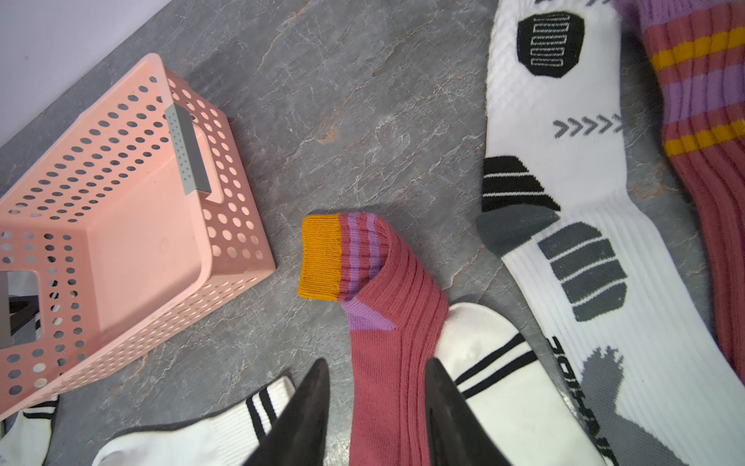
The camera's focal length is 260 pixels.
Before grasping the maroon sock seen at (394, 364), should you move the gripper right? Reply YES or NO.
YES.

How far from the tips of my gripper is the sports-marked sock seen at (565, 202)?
17.1 cm.

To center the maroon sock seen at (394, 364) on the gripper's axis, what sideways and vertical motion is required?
1.5 cm to the right and 9.6 cm down.

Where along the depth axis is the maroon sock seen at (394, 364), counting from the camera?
20.8 cm.

